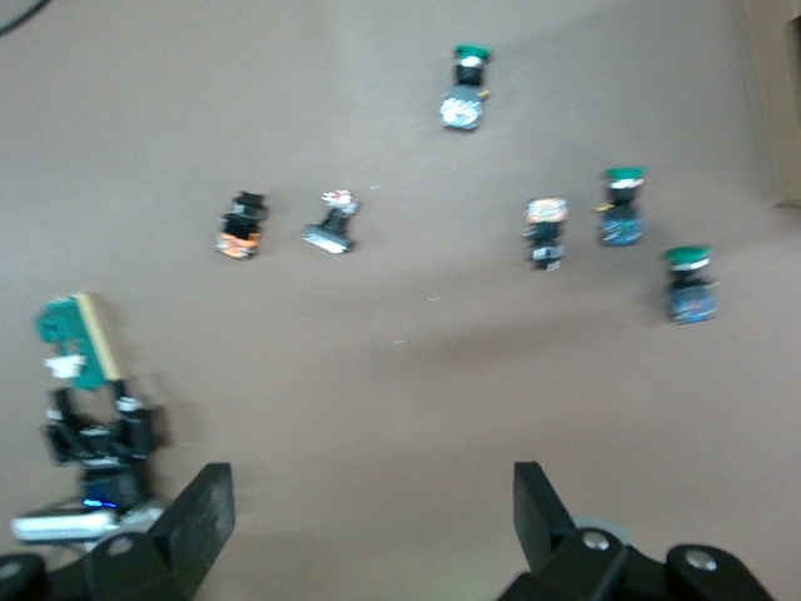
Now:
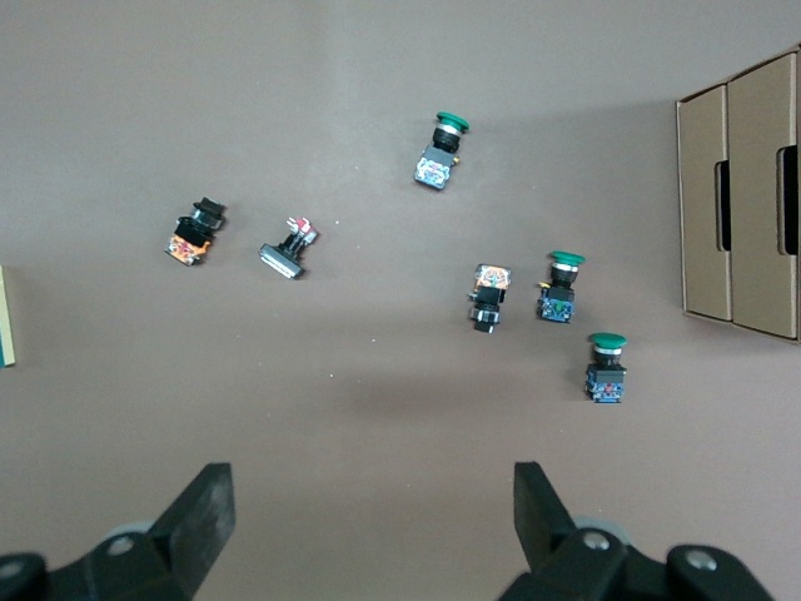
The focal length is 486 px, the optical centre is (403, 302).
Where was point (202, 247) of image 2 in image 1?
[248, 239]
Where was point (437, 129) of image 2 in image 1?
[456, 66]
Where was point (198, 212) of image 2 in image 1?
[240, 206]
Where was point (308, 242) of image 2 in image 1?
[349, 213]
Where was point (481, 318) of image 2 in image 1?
[538, 257]
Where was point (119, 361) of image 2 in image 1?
[202, 361]
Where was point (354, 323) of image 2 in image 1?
[411, 286]
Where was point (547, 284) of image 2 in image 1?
[607, 207]
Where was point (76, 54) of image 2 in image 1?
[99, 79]
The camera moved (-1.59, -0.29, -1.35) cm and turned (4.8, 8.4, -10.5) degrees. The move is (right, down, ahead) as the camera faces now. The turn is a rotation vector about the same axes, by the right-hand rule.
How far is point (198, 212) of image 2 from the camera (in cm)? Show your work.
Same point in image 1: (240, 206)
Lens distortion: small
Without the rotation = (240, 206) rotated by (-4.8, -8.4, 10.5) degrees = (178, 207)
Parallax in x = 178 - 198 = -20 px
Pixels from centre = 178 - 403 = -225 px
Depth = (focal length · move right - pixels from centre · move ahead) / parallax = (486 · (-1.59) - (-225) · (-1.35)) / (-20) = (-772.74 - 303.75) / (-20) = -1076.49 / (-20) = 53.8 cm
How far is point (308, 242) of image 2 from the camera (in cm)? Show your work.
Same point in image 1: (349, 213)
Lens distortion: small
Without the rotation = (349, 213) rotated by (-4.8, -8.4, 10.5) degrees = (291, 238)
Parallax in x = 291 - 308 = -17 px
Pixels from centre = 291 - 403 = -112 px
Depth = (focal length · move right - pixels from centre · move ahead) / parallax = (486 · (-1.59) - (-112) · (-1.35)) / (-17) = (-772.74 - 151.2) / (-17) = -923.94 / (-17) = 54.3 cm
